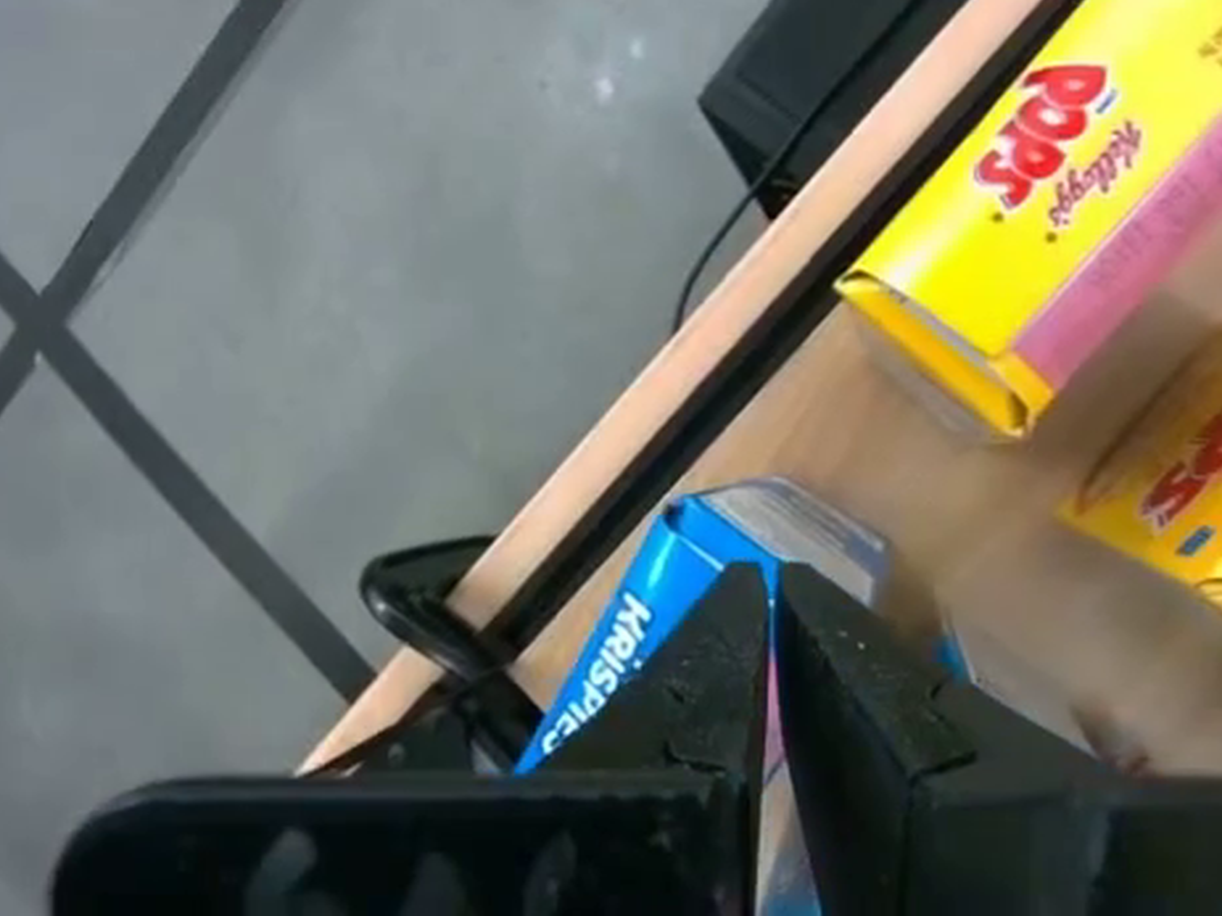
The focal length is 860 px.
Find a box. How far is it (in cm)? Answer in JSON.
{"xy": [1178, 80], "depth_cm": 12.5}
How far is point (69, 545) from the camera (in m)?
1.461
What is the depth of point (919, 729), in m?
0.064
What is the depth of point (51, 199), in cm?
144.5
